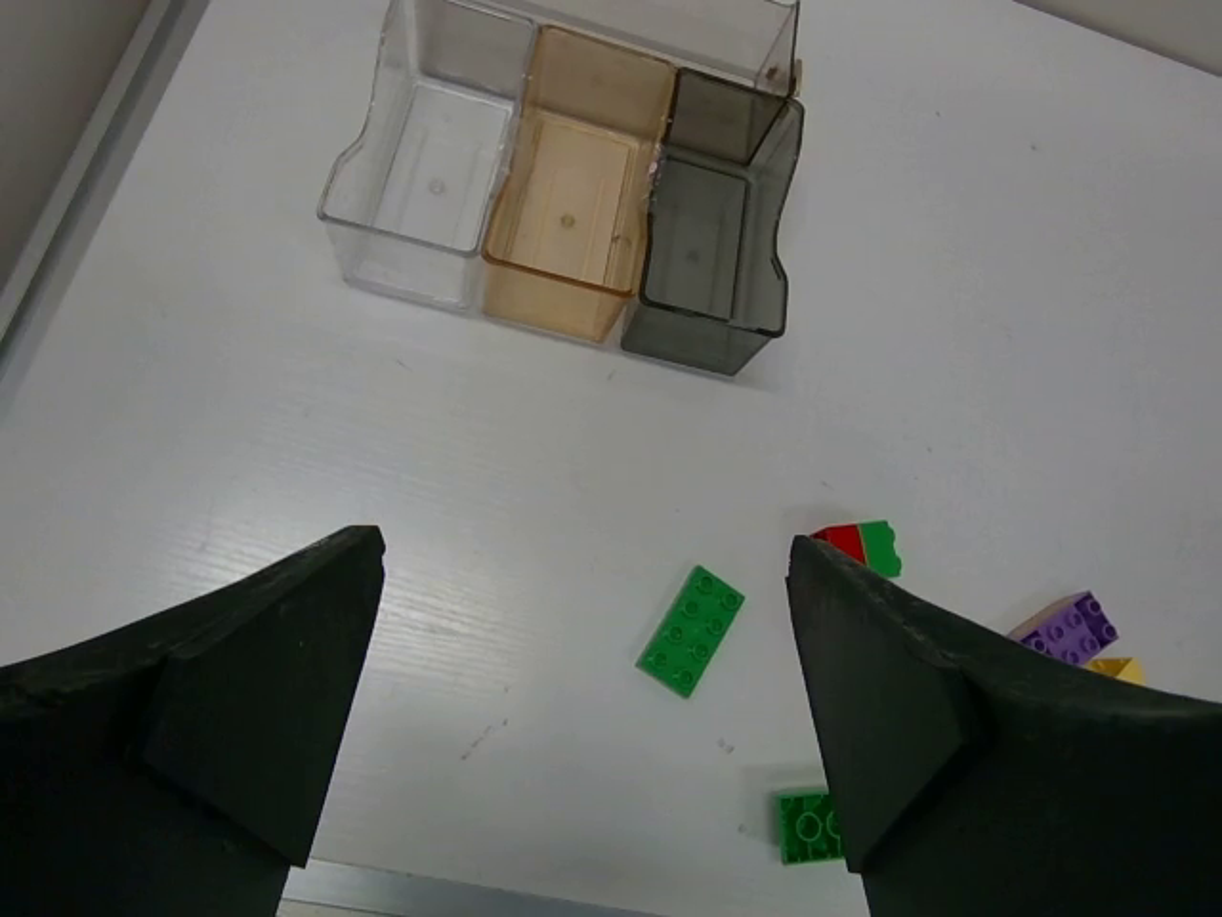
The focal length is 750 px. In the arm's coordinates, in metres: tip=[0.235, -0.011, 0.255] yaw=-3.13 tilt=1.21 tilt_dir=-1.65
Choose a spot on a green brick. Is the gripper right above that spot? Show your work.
Green brick: at (690, 635)
Where the gripper would land: (492, 649)
Error right in the picture ≈ 0.103 m
Error up in the picture ≈ 0.009 m
Picture right, in the arm's axes = (cos(yaw), sin(yaw)) = (cos(-3.13), sin(-3.13)) = (-1.000, -0.012)
Picture up, in the arm's axes = (-sin(yaw), cos(yaw)) = (0.012, -1.000)
Move = error right · picture right + error up · picture up = 0.103 · (-1.000, -0.012) + 0.009 · (0.012, -1.000) = (-0.103, -0.010) m
Target = tip + move = (0.235, -0.011) + (-0.103, -0.010) = (0.132, -0.021) m
Length of the move = √((-0.103)² + (-0.010)²) = 0.103 m
Lined up (within 0.02 m)? 0.103 ≥ 0.02, so no
